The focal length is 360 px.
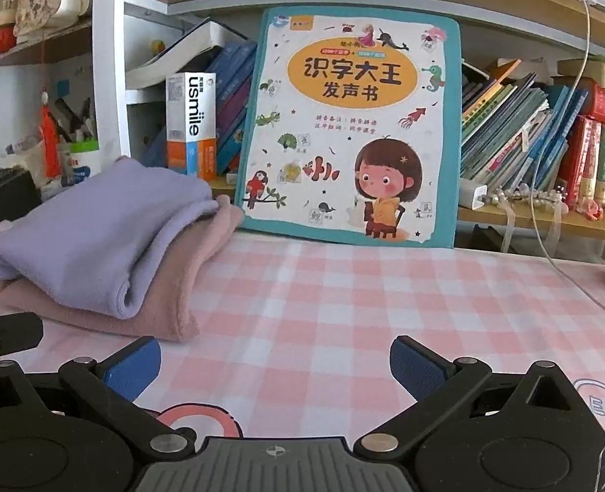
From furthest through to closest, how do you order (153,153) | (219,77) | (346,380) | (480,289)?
(153,153), (219,77), (480,289), (346,380)

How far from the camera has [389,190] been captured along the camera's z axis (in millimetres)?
366

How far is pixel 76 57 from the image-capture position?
646 millimetres

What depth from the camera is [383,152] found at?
14.41 inches

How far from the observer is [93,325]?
214 mm

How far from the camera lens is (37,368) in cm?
17.9

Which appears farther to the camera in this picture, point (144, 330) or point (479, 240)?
point (479, 240)

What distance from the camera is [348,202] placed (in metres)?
0.375

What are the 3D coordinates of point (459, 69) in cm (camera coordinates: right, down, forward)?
(18.1, -19.9, 34.4)

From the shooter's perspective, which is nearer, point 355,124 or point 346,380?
point 346,380

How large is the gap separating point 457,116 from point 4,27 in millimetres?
761

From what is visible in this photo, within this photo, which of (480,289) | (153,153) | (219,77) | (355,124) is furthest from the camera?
(153,153)

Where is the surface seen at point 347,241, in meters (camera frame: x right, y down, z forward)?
(0.048, -0.005, 0.375)

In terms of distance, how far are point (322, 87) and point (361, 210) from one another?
14.6 centimetres

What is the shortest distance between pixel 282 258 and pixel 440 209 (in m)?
0.173

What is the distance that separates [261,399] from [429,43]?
39.6 cm

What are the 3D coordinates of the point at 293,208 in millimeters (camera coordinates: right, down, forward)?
(-9, -41, 386)

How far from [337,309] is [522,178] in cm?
35.4

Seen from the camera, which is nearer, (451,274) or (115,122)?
(451,274)

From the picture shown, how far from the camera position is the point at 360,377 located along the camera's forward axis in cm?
20.1

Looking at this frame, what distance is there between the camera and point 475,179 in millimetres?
435

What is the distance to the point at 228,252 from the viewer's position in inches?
13.78

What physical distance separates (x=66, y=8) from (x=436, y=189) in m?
0.543
